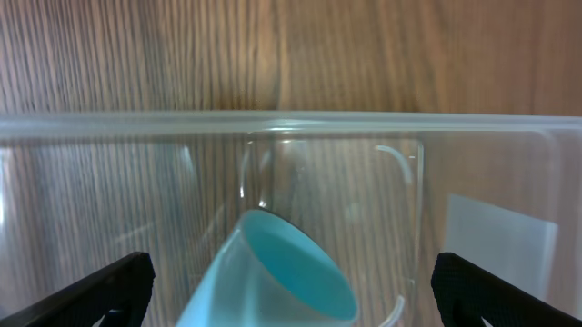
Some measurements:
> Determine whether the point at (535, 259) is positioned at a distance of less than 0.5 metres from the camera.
yes
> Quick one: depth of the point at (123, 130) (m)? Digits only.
0.165
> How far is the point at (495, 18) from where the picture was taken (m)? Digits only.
0.218
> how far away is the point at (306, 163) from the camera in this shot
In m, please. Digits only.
0.195
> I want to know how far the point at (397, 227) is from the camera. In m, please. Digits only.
0.219
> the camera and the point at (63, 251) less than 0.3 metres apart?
yes
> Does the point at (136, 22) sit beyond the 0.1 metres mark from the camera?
yes
